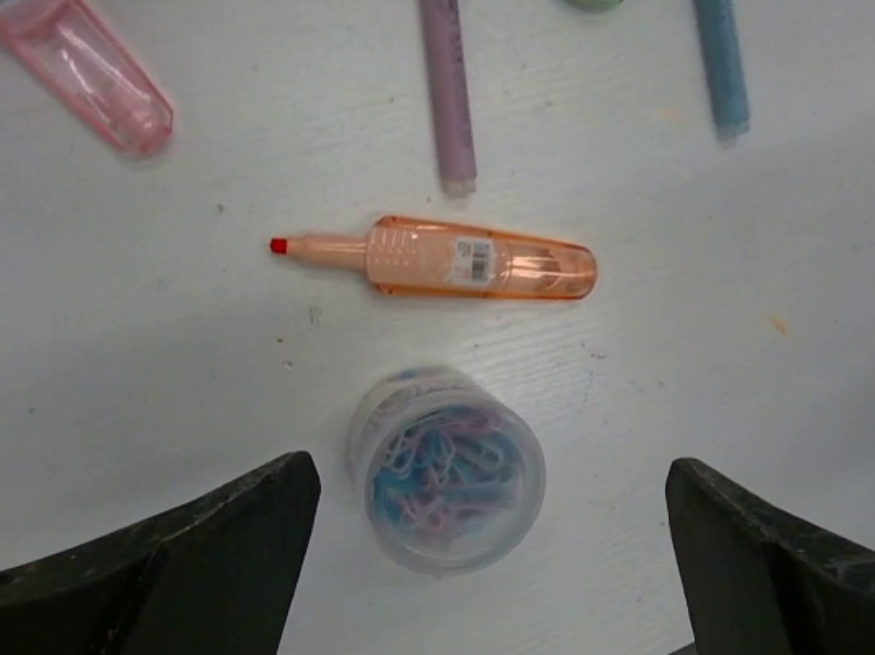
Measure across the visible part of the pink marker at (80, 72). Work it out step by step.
True size: about 2.3 cm
Edges: (58, 95), (115, 39)
Size in pixels = sqrt((115 - 58)^2 + (95 - 39)^2) = 80 px
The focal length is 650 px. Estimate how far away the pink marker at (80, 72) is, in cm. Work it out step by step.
Depth = focal length * true size / size in pixels = 650 * 2.3 / 80 = 18.7 cm
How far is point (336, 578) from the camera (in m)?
0.249
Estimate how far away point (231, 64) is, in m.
0.200
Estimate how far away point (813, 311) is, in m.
0.294
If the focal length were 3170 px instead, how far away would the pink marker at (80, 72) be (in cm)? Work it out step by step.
Depth = focal length * true size / size in pixels = 3170 * 2.3 / 80 = 91.1 cm
